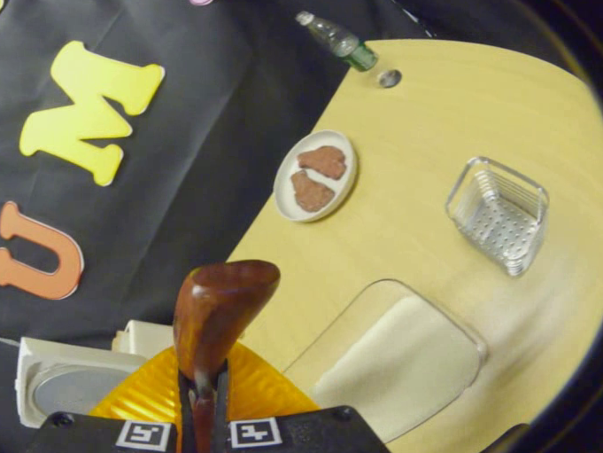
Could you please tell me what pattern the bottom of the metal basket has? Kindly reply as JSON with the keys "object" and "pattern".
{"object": "metal basket", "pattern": "small round holes"}

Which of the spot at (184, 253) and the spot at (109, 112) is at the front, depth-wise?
the spot at (109, 112)

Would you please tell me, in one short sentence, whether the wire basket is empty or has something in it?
The wire basket is empty.

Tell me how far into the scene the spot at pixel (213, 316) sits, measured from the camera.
~8.1 cm

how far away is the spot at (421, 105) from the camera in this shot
~44.7 cm

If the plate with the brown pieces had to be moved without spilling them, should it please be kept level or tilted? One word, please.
Level

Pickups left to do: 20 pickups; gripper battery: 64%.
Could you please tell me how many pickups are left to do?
20 pickups

